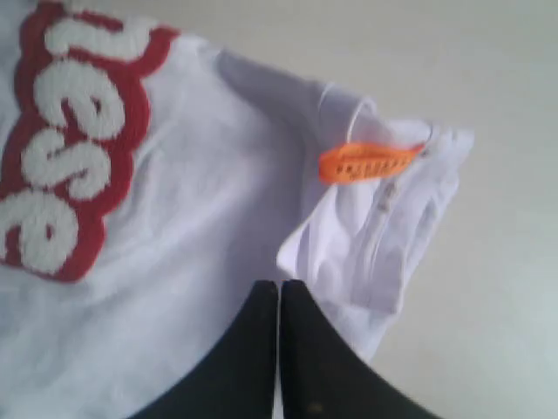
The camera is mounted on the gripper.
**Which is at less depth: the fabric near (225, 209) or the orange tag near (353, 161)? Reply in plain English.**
The closer one is the orange tag.

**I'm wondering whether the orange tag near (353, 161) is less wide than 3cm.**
Yes

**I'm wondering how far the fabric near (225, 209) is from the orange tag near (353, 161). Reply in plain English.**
It's about 8.1cm.

